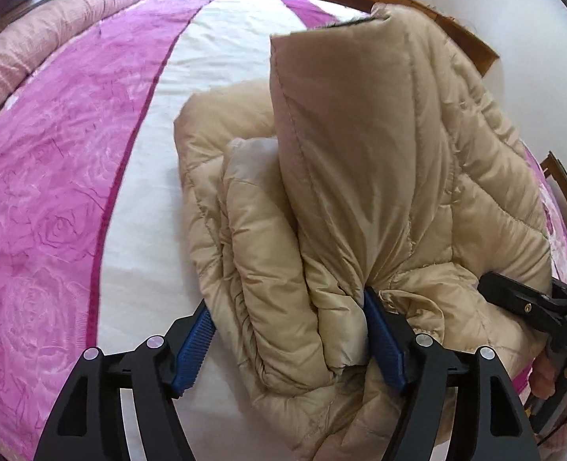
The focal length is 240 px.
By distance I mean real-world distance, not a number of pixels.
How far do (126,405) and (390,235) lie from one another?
171 mm

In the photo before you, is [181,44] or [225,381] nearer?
[225,381]

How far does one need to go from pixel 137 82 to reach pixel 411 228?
356 mm

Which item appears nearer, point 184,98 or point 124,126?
point 124,126

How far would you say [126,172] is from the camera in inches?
6.77

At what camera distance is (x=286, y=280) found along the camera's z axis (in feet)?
0.294

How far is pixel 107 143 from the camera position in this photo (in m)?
0.184

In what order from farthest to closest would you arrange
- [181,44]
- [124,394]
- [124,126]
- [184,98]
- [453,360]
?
1. [181,44]
2. [184,98]
3. [124,126]
4. [124,394]
5. [453,360]

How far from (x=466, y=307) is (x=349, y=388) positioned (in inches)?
2.70

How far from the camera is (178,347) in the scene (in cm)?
7.4

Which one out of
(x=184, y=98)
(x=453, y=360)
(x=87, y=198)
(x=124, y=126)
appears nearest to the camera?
(x=453, y=360)

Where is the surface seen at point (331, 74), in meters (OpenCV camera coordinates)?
(0.015, -0.050, 0.064)

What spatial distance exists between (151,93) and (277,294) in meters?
0.293

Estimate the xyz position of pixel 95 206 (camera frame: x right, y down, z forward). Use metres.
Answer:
(-0.151, -0.020, 0.149)

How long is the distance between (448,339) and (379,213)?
69 millimetres

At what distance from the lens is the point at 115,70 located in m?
0.248

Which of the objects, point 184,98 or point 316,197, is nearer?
point 316,197

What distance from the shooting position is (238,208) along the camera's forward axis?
9.4 cm

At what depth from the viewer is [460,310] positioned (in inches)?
3.41

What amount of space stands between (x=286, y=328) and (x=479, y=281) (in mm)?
116

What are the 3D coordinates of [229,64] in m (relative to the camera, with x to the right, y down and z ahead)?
(-0.078, -0.238, 0.281)

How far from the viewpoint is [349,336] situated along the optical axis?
8.6 cm

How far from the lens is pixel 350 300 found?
9.2cm
